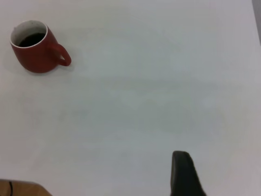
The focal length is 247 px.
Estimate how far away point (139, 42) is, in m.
0.62
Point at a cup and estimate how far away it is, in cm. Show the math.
Position in the image: (34, 55)
Edge pixels: (20, 63), (54, 36)
Size in pixels = sqrt((54 - 20)^2 + (63 - 36)^2) = 43 px
Real size: about 9.8 cm
Distance from the camera = focal length * real size / size in pixels = 247 * 9.8 / 43 = 56.3 cm
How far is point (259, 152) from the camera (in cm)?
48.1
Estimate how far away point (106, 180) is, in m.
0.46
